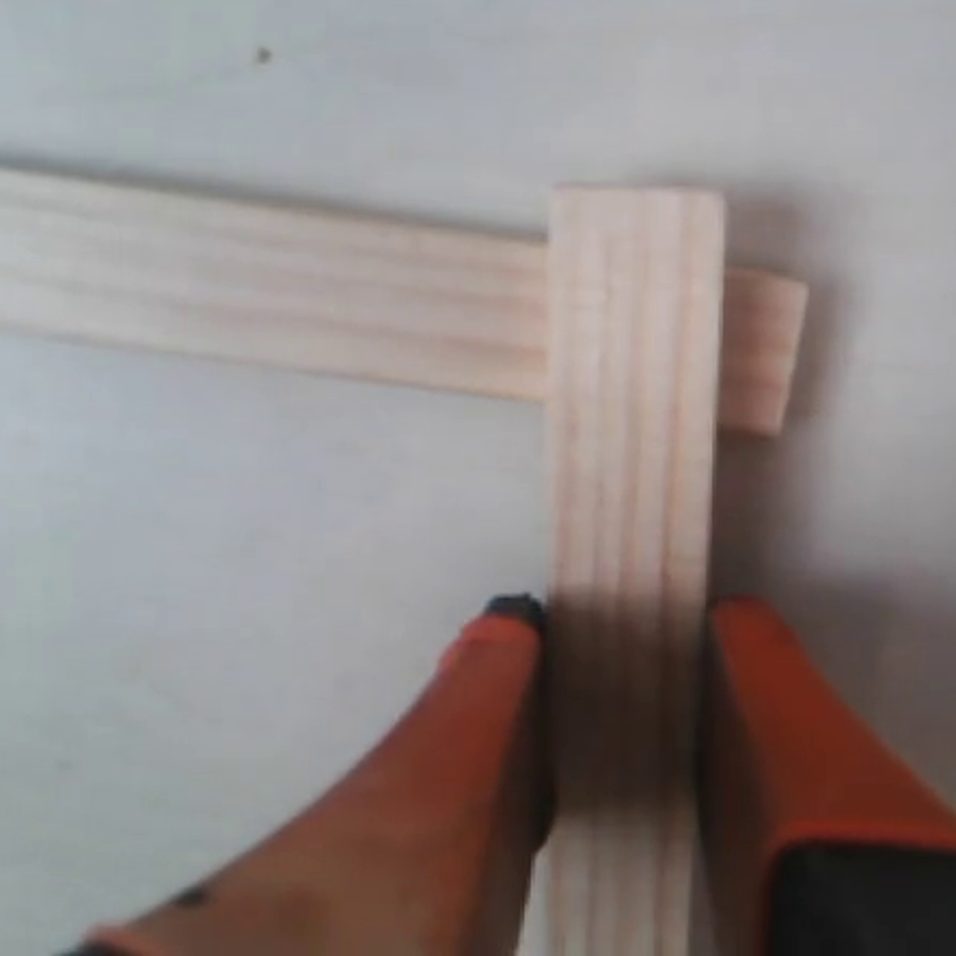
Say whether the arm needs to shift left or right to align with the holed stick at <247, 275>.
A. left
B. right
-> A
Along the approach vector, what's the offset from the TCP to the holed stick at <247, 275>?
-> 0.9 cm
